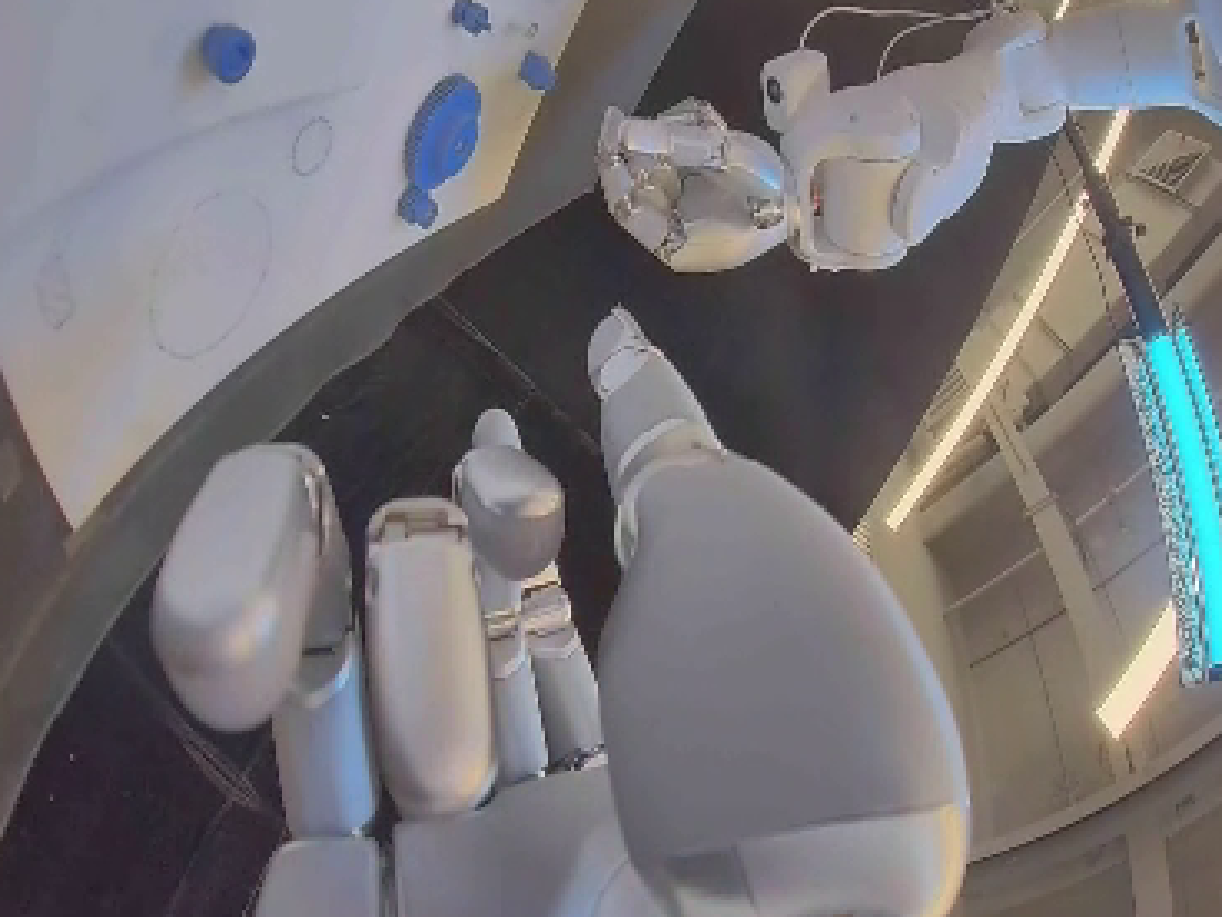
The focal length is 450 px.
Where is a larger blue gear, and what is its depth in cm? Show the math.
Pixel: (443, 134)
Endpoints: (418, 183), (469, 82)
Apparent size = √((469 - 418)² + (183 - 82)²) = 113 px
True size ≈ 5.7 cm
Distance from the camera = focal length · true size / apparent size = 450 · 5.7 / 113 = 22.7 cm
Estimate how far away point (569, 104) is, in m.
0.396
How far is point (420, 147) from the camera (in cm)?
20.6
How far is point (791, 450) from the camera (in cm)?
116.7
